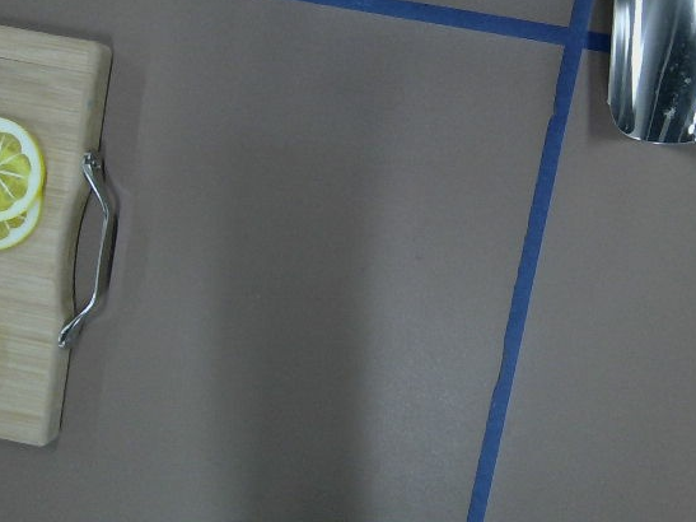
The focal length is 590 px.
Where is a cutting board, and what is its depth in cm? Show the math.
Position in the image: (43, 82)
Opposite edges: (43, 35), (43, 443)
Size in the image = 443 − 35 = 408 px
Physical size ≈ 24.2 cm
Distance = focal length × physical size ÷ size in the image = 590 × 24.2 ÷ 408 = 35.0 cm
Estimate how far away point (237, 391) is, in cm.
35.7
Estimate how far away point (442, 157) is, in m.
0.34
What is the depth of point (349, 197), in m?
0.35
